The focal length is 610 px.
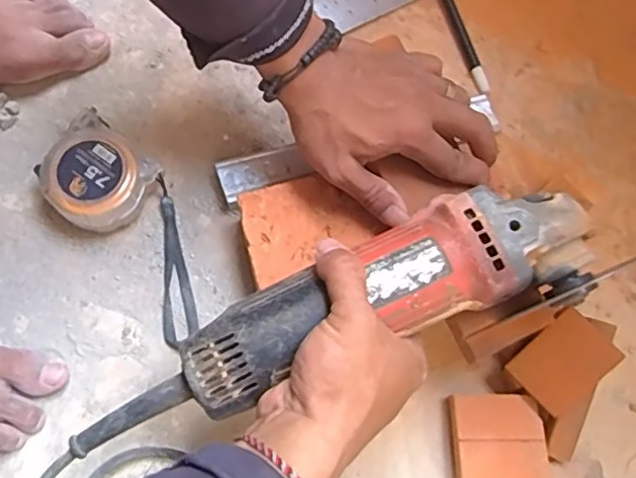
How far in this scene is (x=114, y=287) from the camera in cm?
45.3

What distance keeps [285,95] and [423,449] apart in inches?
10.46

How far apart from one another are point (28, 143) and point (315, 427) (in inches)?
13.50

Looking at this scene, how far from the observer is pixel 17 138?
47.9 centimetres

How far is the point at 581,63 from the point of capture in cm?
53.7

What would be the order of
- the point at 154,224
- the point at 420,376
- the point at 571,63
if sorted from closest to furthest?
the point at 420,376 → the point at 154,224 → the point at 571,63

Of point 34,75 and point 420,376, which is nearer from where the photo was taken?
point 420,376

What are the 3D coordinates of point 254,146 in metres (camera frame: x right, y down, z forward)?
(-0.052, -0.075, 0.492)

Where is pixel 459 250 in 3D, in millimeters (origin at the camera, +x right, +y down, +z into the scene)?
(78, 6, 338)

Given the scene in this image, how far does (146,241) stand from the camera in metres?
0.47

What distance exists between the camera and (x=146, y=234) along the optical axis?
46.7 cm

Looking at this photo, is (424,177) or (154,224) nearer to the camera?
(424,177)

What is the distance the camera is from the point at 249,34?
34.3 centimetres

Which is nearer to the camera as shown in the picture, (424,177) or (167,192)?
(424,177)

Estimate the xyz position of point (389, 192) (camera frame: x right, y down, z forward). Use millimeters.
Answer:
(48, -31, 409)

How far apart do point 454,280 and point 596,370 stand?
149 millimetres

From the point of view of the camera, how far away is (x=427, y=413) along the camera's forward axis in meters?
0.45

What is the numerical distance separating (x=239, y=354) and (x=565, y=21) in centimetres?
43.3

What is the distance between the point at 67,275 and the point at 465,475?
0.32 metres

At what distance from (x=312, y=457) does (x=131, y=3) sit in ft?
1.36

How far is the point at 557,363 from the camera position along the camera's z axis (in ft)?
1.38

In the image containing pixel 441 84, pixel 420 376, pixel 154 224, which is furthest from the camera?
pixel 154 224

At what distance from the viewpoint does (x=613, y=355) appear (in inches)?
16.12
